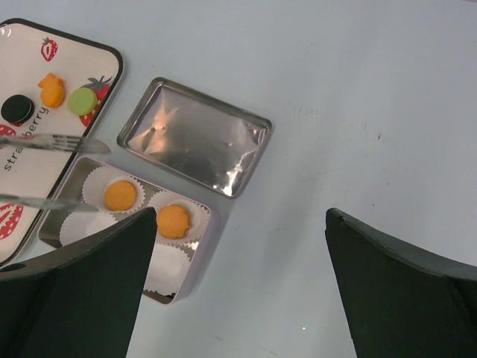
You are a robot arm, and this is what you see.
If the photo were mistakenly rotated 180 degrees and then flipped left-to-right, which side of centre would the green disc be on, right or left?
left
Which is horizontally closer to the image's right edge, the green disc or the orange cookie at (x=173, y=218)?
the orange cookie
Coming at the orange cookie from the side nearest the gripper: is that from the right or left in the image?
right
